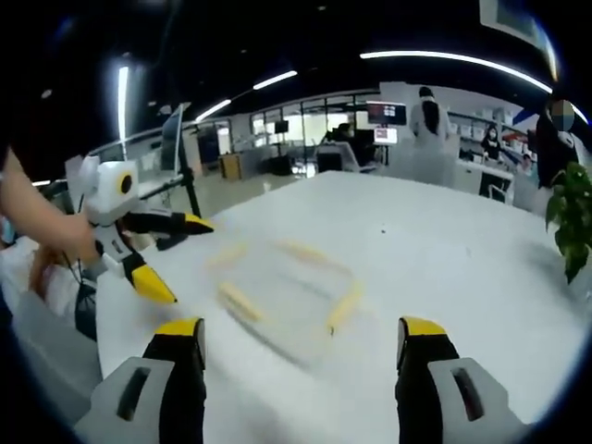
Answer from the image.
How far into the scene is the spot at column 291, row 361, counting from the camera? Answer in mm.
About 182mm.

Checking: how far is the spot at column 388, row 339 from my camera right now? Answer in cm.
19.0cm, roughly.

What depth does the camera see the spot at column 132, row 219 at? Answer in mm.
About 202mm from the camera.

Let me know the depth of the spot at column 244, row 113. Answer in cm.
The depth is 492.2cm.

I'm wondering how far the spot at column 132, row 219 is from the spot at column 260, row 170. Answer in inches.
196.7in

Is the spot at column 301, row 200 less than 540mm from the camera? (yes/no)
no

